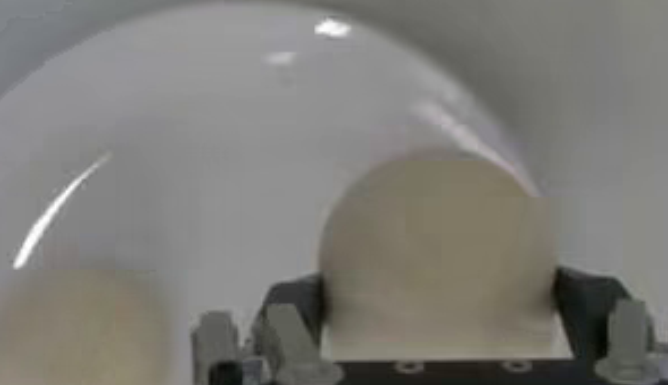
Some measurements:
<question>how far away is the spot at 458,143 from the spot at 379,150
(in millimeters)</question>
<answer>About 41 mm</answer>
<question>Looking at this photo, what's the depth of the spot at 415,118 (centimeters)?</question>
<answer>About 37.6 cm</answer>
